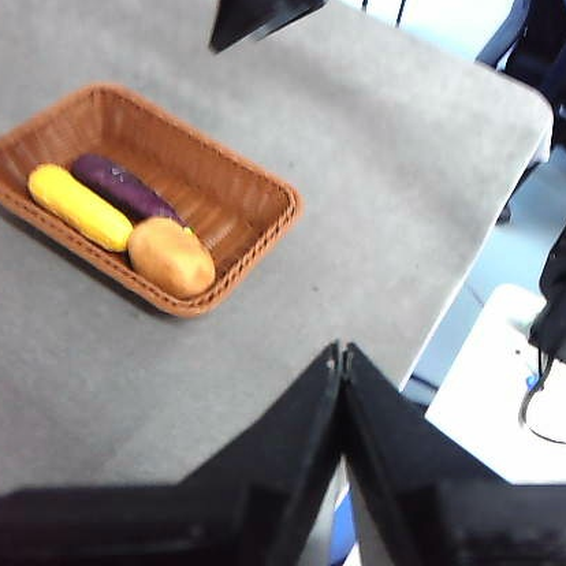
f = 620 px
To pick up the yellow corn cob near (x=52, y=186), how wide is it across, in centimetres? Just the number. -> 3.7
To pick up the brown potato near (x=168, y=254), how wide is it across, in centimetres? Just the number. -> 6.1
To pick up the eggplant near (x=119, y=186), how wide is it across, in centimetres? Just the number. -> 3.8
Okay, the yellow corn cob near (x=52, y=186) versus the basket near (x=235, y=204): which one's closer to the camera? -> yellow corn cob
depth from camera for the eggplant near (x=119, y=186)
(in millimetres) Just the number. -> 614
